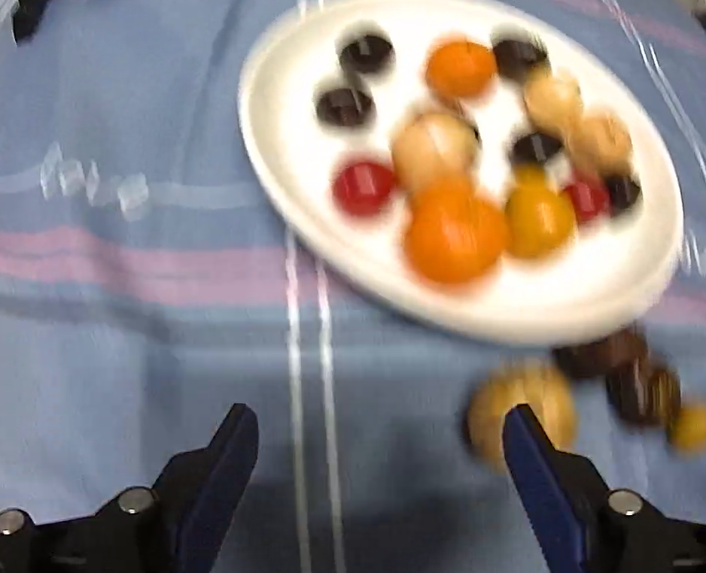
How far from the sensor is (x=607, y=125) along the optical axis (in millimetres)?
235

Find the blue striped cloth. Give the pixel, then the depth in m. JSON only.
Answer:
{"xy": [77, 384], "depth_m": 0.167}

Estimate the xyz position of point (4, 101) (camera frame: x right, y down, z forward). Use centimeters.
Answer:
(-23.8, -12.4, 22.8)

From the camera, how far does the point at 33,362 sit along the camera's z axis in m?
0.166

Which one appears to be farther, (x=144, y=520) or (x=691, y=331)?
(x=691, y=331)

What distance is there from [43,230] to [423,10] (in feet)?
0.897

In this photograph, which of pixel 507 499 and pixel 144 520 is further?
pixel 507 499

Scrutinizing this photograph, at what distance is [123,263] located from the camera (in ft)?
0.640

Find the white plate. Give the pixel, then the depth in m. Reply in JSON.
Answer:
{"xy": [590, 295], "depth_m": 0.206}

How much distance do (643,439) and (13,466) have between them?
29.3 centimetres

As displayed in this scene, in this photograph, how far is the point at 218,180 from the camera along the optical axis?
0.223 metres

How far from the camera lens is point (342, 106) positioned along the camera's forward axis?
0.728ft

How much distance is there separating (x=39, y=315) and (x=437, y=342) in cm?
18.2

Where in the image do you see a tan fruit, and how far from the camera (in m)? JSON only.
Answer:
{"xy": [548, 399], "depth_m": 0.165}

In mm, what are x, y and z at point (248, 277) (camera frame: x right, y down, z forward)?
(-47, -4, 202)

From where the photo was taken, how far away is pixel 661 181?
233 millimetres

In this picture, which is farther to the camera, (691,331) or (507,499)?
(691,331)

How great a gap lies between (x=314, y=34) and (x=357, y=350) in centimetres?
18.9

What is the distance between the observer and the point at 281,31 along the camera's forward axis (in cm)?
23.4

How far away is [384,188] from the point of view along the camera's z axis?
0.194m
